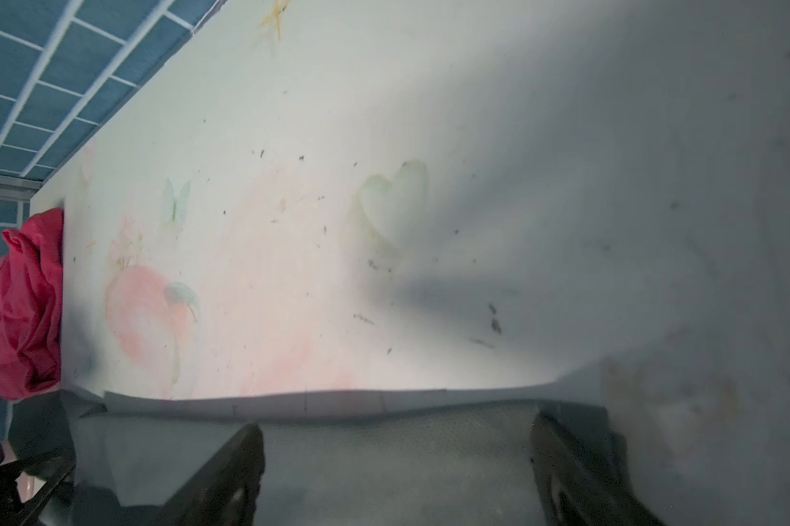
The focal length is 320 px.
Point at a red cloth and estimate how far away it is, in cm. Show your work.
Position in the image: (23, 357)
Opposite edges: (22, 397), (27, 220)
Span in the image = √((27 - 22)² + (397 - 220)²) = 177 px
True span ≈ 20.0 cm
Distance from the camera = focal length × true span / span in the image = 320 × 20.0 / 177 = 36.2 cm
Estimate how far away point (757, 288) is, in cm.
7.5
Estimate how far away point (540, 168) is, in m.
0.102
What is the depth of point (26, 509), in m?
0.291
